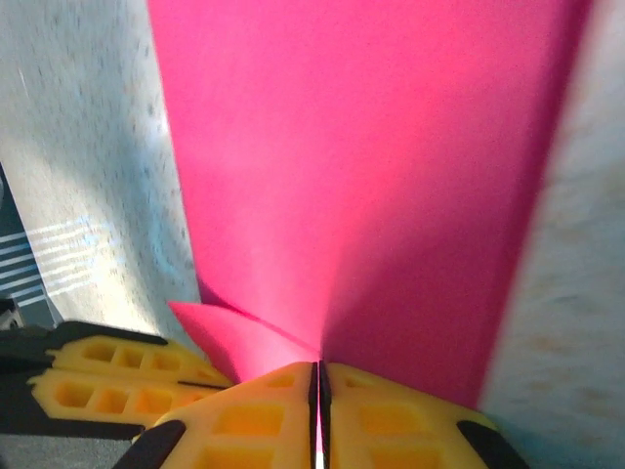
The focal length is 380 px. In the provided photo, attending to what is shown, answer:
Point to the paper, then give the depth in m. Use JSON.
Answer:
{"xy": [371, 167], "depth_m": 0.066}

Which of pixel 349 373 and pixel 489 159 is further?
pixel 349 373

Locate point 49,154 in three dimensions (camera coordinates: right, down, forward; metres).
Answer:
(-0.186, -0.059, 0.267)

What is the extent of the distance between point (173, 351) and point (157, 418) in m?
0.03

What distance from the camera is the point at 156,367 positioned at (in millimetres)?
141

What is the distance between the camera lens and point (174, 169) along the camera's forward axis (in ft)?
0.41

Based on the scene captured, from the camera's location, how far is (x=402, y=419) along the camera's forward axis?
0.224 feet

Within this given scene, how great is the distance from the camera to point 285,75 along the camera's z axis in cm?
7.5

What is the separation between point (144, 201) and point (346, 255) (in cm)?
11.0

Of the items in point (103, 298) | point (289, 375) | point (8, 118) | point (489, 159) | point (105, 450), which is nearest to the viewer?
point (489, 159)

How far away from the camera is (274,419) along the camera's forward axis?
69 mm

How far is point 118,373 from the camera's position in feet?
0.42

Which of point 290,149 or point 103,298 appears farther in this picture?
point 103,298

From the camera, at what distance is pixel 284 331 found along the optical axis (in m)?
0.10

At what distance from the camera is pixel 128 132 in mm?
144

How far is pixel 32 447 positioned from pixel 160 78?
0.350 feet

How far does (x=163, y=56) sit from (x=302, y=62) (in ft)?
0.19

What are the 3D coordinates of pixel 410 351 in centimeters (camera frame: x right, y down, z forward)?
(1.8, 2.1, 7.2)
